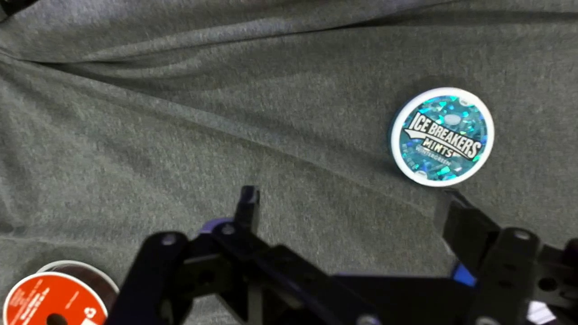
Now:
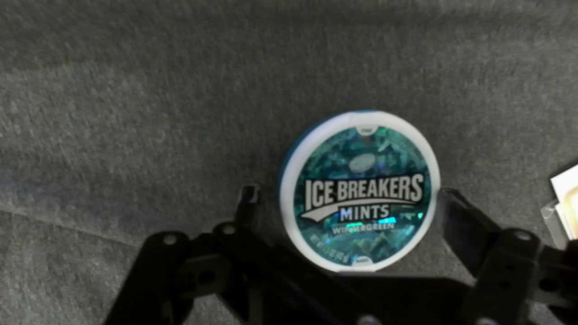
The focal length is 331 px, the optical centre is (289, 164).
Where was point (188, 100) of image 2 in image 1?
[358, 91]
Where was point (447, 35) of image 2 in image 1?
[523, 47]
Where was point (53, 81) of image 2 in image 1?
[290, 82]
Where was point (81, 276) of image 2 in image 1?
[293, 189]
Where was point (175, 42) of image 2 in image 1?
[354, 59]
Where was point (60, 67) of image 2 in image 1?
[294, 75]
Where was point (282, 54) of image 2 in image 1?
[414, 63]
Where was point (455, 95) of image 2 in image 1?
[527, 86]
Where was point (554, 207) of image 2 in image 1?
out of view
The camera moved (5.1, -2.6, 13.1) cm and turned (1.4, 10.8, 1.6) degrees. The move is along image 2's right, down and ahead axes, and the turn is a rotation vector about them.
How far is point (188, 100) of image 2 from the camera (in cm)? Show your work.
Same point in image 1: (358, 91)
Lens distortion: small
Without the rotation = (358, 91) rotated by (-1.4, -10.8, -1.6) degrees = (293, 100)
Disparity in x = 293 - 188 = 105 px
Pixels from centre = 293 - 289 = 4 px
Depth = (focal length * move right - pixels from centre * move ahead) / disparity = (331 * 5.1 - 4 * 13.1) / 105 = (1688.1 - 52.4) / 105 = 1635.7 / 105 = 15.6 cm
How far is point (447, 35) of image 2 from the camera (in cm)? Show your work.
Same point in image 1: (523, 47)
Lens distortion: small
Without the rotation = (523, 47) rotated by (-1.4, -10.8, -1.6) degrees = (435, 62)
Disparity in y = 62 - 35 = 27 px
Pixels from centre = 62 - 164 = -102 px
Depth = (focal length * move down - pixels from centre * move ahead) / disparity = (331 * (-2.6) - (-102) * 13.1) / 27 = (-860.6 - (-1336.2)) / 27 = 475.6 / 27 = 17.6 cm
